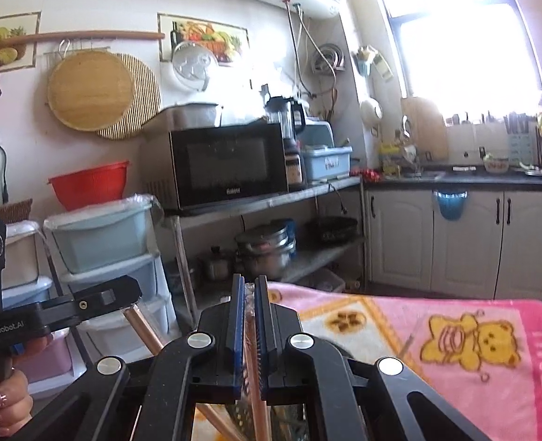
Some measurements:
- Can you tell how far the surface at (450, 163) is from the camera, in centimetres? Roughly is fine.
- 170 centimetres
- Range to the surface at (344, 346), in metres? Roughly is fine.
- 0.50 metres
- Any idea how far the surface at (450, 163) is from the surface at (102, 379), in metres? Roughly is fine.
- 2.14 metres
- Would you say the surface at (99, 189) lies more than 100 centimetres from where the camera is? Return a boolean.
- false
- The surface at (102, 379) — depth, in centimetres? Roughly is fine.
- 6 centimetres
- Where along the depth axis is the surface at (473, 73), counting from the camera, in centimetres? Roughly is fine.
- 147 centimetres
